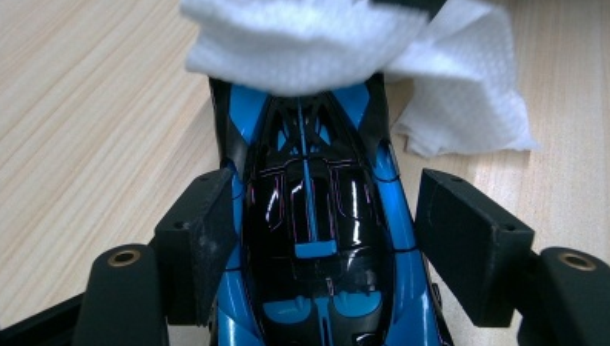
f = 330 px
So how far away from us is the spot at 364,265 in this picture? About 9.8 cm from the camera.
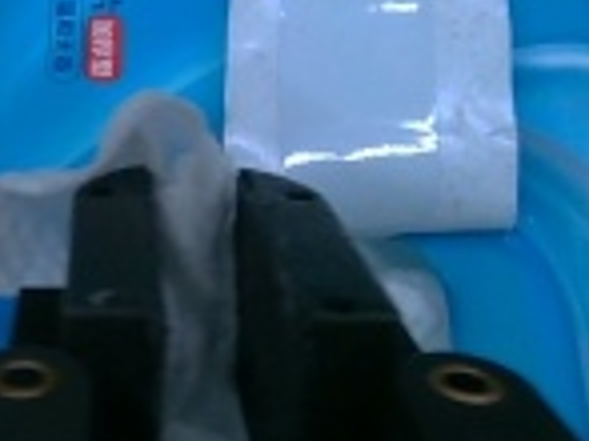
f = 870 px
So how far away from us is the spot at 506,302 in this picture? About 12.1 cm from the camera.
